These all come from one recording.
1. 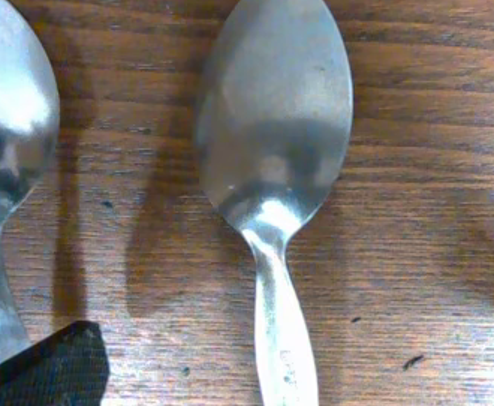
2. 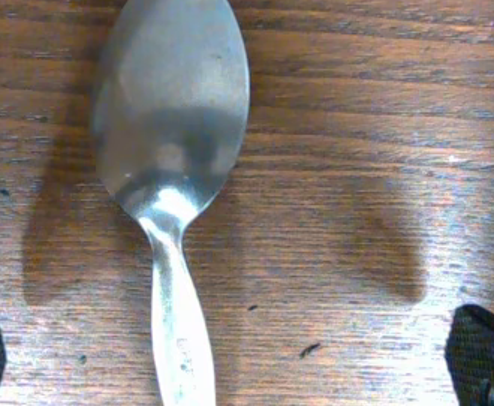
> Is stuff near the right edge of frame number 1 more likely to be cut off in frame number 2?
no
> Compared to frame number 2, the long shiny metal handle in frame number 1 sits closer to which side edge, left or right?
right
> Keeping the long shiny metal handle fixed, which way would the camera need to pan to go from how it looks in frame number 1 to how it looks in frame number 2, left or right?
right
